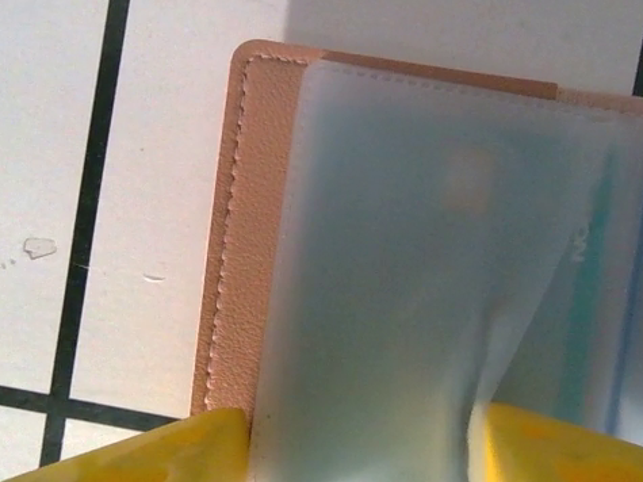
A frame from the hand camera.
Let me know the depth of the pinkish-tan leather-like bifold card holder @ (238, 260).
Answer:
9.7 centimeters
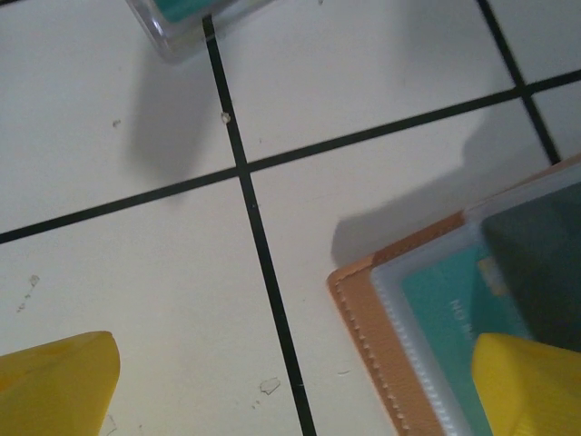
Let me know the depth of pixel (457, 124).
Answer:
12.1 centimeters
